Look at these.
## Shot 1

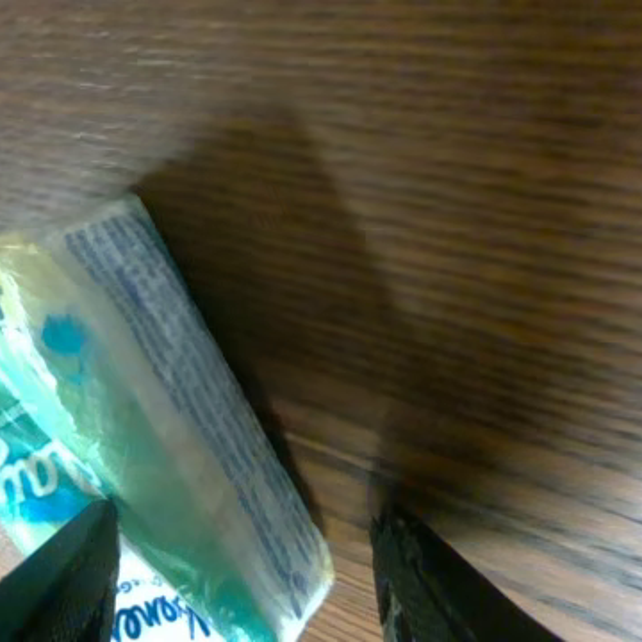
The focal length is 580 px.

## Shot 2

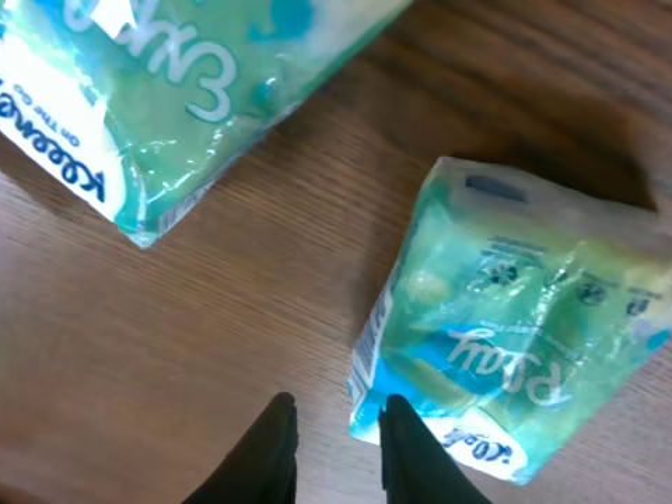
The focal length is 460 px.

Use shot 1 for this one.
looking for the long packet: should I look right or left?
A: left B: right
A: left
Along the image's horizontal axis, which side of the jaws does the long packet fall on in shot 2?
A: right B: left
A: right
